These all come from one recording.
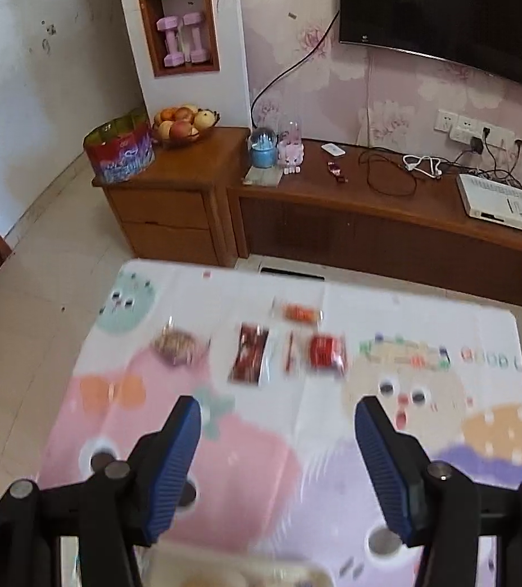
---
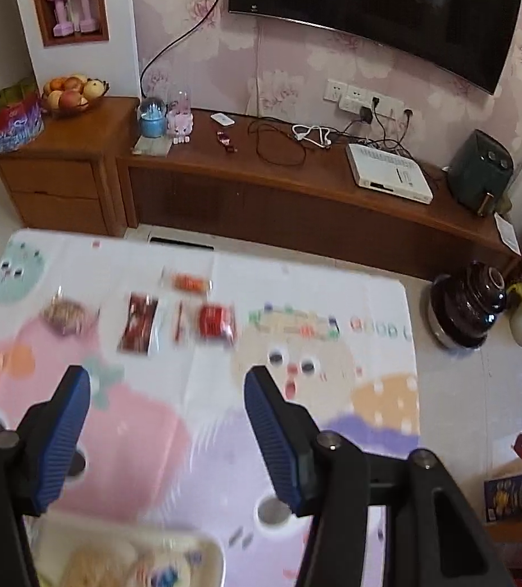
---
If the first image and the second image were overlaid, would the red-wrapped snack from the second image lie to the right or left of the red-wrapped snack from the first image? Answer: left
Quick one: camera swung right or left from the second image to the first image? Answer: left
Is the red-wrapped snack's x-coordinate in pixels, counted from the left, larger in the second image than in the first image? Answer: no
